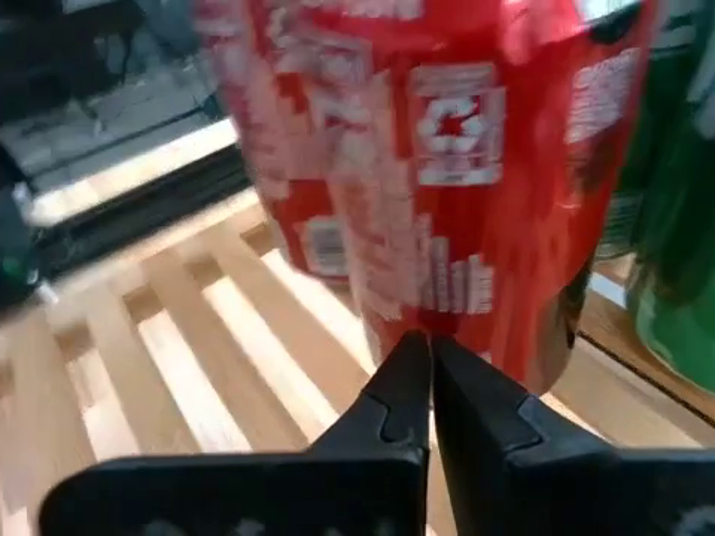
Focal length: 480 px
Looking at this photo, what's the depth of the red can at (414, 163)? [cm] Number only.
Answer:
7.8
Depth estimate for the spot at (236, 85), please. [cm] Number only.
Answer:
13.7
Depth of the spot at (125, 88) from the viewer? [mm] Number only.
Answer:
3142
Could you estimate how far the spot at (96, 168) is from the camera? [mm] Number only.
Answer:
2425
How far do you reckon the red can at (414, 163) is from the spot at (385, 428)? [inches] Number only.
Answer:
1.6
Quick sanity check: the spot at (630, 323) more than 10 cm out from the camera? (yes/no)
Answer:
yes
